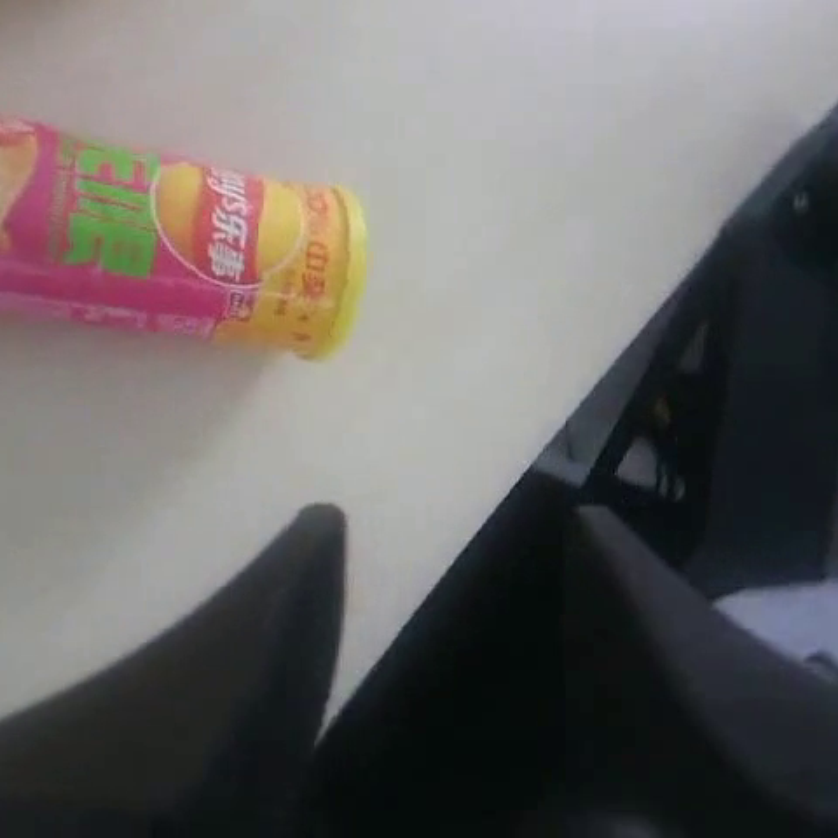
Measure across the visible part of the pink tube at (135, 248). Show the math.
True span: about 5.9 cm
Edge pixels: (124, 326), (150, 155)
Span in the image = sqrt((150 - 124)^2 + (326 - 155)^2) = 173 px
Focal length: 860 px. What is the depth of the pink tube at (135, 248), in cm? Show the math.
Depth = focal length * true span / span in the image = 860 * 5.9 / 173 = 29.3 cm
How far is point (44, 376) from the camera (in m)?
0.324
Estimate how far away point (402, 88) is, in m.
0.412
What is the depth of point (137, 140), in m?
0.354
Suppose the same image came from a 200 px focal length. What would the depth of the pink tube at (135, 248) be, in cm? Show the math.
Depth = focal length * true span / span in the image = 200 * 5.9 / 173 = 6.8 cm
